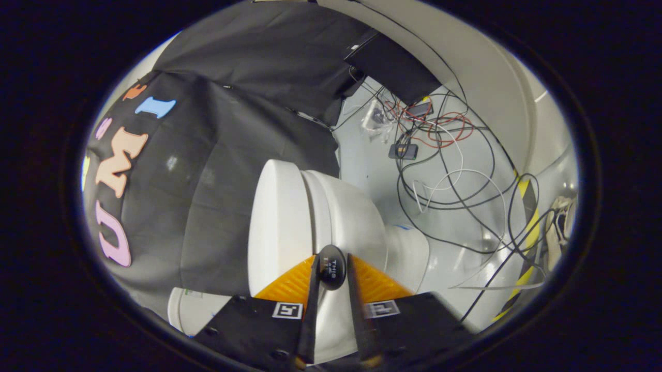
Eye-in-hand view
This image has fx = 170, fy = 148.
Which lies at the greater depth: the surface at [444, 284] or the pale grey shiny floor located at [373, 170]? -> pale grey shiny floor located at [373, 170]
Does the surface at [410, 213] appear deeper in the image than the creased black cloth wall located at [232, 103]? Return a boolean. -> false
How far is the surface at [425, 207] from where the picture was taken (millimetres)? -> 512
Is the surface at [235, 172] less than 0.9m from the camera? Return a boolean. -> true
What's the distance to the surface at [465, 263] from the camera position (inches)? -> 13.0
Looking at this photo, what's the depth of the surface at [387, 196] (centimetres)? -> 68.5
